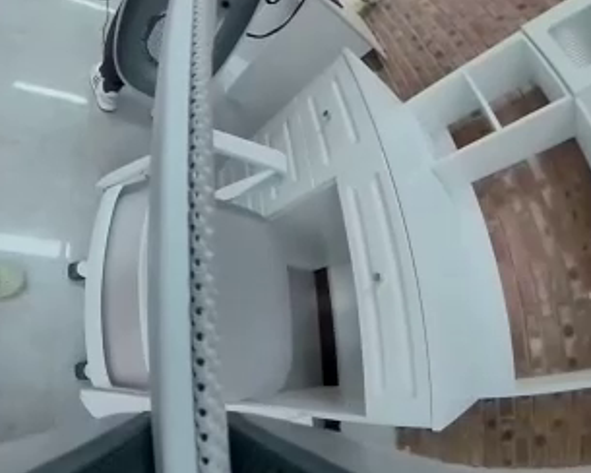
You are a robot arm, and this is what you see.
- Depth of pixel column 18, row 353 from the viewer? In centimeters, please.
= 52.5
- Need depth of pixel column 386, row 398 from the camera. In centimeters, please.
= 57.4
- the camera and pixel column 394, row 179 less than 100cm apart? Yes or no?
= yes
- Can you tell how far pixel column 123, row 128 is from the camera? In centimeters, please.
= 103.2
- Looking at this photo, what's the depth of pixel column 404, row 239? In centimeters, please.
= 65.7
- What distance is pixel column 380, row 22 from the camera at? In centimeters, please.
= 160.9
- what depth is pixel column 136, row 140 at
In centimeters, please.
= 106.2
- How far is pixel column 123, row 128 located from pixel column 404, row 239? In centimeters, please.
= 109.8
